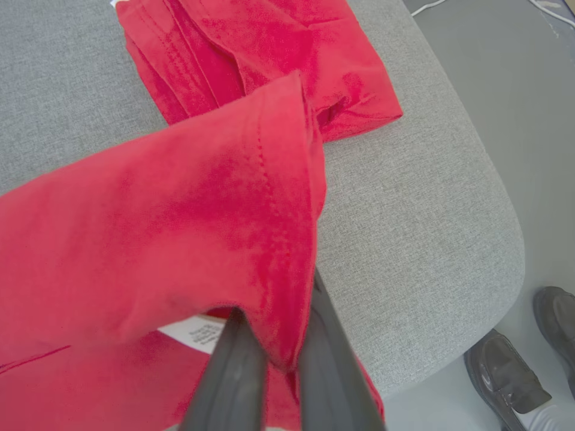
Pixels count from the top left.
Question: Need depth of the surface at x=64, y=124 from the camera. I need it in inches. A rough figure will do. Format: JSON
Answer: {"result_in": 8}

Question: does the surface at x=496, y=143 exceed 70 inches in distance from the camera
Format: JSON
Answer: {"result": false}

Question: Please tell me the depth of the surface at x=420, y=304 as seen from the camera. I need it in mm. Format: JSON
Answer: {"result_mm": 206}

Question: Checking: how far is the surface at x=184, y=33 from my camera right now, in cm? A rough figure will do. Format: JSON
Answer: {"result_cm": 17}

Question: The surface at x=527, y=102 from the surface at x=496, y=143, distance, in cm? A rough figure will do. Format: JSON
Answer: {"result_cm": 15}

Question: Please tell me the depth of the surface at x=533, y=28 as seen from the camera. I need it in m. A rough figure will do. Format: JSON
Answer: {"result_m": 0.74}

